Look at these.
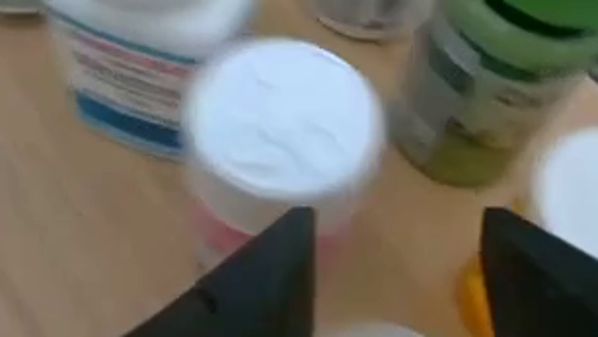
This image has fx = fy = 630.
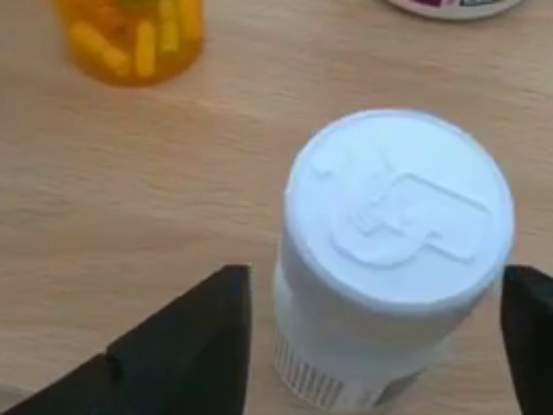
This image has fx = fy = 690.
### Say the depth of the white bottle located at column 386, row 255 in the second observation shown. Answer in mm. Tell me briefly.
That's 92 mm.

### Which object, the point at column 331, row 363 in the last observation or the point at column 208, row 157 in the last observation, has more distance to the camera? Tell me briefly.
The point at column 208, row 157 in the last observation is more distant.

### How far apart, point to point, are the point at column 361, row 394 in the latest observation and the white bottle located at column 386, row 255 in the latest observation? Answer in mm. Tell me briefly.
The distance is about 51 mm.

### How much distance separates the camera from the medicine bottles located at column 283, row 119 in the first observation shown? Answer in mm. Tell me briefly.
Roughly 123 mm.

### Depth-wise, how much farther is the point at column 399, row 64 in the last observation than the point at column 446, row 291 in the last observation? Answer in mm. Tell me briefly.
Looks like 102 mm.

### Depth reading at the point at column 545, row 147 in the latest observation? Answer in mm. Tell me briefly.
That's 183 mm.

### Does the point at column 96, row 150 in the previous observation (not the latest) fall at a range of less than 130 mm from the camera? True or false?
False

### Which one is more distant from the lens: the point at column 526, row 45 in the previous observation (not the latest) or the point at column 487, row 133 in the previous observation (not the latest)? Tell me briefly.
The point at column 487, row 133 in the previous observation (not the latest) is farther.

